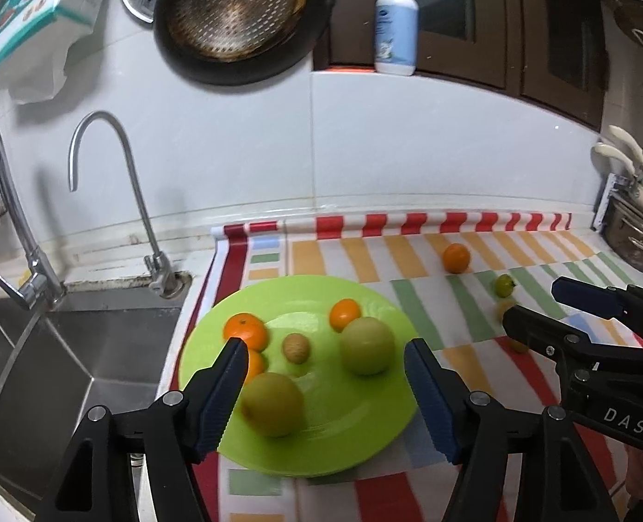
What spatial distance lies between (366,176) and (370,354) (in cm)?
27.8

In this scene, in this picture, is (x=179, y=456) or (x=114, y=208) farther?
(x=114, y=208)

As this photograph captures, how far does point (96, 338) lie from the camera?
291mm

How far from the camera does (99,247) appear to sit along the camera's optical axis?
0.397 meters

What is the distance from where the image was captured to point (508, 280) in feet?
0.991

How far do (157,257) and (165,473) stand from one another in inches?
13.58

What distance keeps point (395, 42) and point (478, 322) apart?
14.98 inches

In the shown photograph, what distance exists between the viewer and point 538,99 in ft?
1.270

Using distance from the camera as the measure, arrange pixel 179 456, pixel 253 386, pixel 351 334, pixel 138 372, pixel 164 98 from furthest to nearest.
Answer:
1. pixel 164 98
2. pixel 138 372
3. pixel 351 334
4. pixel 253 386
5. pixel 179 456

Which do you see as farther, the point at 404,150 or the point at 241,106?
the point at 404,150

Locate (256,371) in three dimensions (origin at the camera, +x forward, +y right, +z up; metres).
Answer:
(0.217, -0.054, -0.091)

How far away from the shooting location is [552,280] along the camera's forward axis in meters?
0.333

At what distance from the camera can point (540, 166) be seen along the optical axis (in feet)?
1.345

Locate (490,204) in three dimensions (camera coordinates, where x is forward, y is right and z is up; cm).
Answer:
(44.5, 30.5, 10.6)

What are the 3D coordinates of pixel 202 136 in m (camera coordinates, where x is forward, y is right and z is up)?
(0.342, -0.164, 0.173)

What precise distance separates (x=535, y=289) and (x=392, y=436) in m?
0.307

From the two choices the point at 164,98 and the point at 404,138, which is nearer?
the point at 164,98

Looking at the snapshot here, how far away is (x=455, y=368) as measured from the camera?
23.5 centimetres

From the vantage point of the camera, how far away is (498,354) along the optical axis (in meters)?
0.242

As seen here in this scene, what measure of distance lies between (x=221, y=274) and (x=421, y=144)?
1.128ft

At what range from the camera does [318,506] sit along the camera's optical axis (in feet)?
0.466

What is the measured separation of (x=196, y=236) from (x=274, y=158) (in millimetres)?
169

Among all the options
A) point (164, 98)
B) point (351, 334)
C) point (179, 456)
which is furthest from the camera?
point (164, 98)
